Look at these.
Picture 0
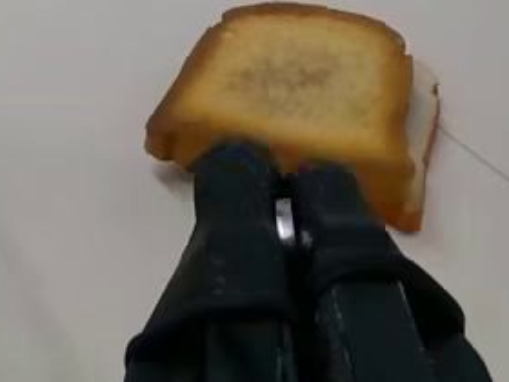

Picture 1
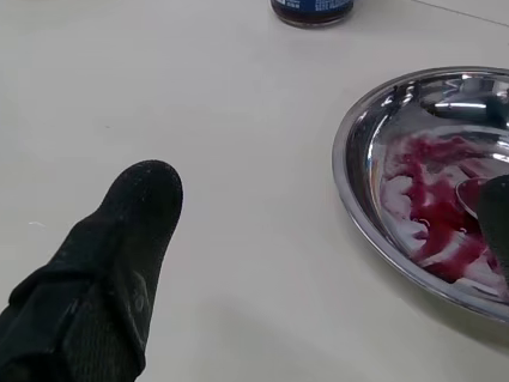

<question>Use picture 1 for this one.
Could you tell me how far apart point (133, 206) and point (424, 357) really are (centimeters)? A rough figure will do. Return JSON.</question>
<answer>{"result_cm": 12}</answer>
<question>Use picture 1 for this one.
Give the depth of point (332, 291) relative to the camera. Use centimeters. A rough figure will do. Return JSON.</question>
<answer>{"result_cm": 18}</answer>
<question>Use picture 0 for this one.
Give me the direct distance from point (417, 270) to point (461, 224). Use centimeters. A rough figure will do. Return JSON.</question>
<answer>{"result_cm": 27}</answer>
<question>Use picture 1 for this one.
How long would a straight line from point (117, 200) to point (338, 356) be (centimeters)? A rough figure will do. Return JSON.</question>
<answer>{"result_cm": 11}</answer>
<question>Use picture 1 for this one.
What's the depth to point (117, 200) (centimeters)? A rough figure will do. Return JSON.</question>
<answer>{"result_cm": 9}</answer>
